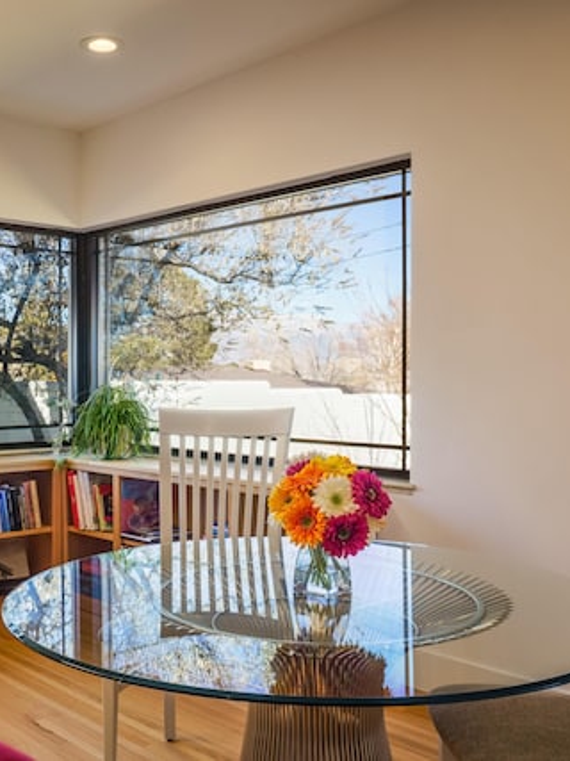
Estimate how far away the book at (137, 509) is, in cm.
403.1
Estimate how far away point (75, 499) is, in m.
4.324
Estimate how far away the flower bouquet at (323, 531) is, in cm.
172.4
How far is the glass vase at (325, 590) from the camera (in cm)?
176.7
